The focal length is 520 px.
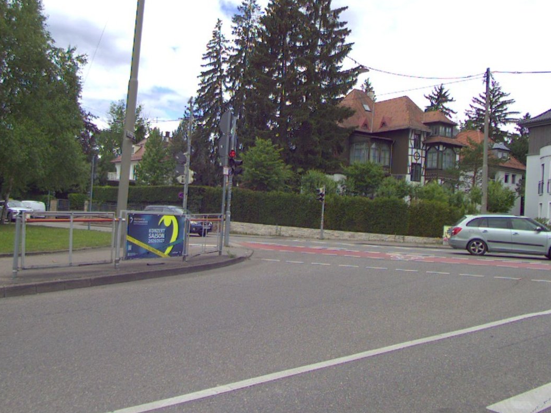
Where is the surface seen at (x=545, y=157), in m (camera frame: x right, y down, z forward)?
(21.02, -3.82, 44.11)

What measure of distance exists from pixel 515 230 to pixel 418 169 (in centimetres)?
4285

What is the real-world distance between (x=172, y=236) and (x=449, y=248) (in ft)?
40.2

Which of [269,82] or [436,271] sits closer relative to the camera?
[436,271]

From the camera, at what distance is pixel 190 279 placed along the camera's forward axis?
9.92 meters

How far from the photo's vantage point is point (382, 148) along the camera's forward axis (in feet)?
202

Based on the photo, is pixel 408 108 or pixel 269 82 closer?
pixel 269 82

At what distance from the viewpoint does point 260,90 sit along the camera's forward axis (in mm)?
46446

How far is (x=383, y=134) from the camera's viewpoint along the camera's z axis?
61047mm

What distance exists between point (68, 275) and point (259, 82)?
39.5 metres

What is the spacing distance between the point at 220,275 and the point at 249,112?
42.0 m

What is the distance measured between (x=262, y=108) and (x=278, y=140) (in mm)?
3223

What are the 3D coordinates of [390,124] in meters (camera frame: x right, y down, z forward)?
(12.68, -9.00, 60.50)

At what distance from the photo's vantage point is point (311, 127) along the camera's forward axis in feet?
157

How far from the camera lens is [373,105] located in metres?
67.0

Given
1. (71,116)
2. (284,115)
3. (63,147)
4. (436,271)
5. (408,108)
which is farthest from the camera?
(408,108)

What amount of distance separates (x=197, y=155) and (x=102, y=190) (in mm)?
20061

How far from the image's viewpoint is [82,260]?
10932mm

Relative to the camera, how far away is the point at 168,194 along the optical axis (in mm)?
39511

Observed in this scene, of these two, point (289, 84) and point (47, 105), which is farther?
point (289, 84)

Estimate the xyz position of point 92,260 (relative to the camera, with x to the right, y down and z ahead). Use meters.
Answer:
(-3.99, 1.13, 10.88)

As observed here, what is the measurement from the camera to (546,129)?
158 ft

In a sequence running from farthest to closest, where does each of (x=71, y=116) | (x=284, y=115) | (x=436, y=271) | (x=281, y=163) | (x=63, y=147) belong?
(x=284, y=115) → (x=281, y=163) → (x=71, y=116) → (x=63, y=147) → (x=436, y=271)
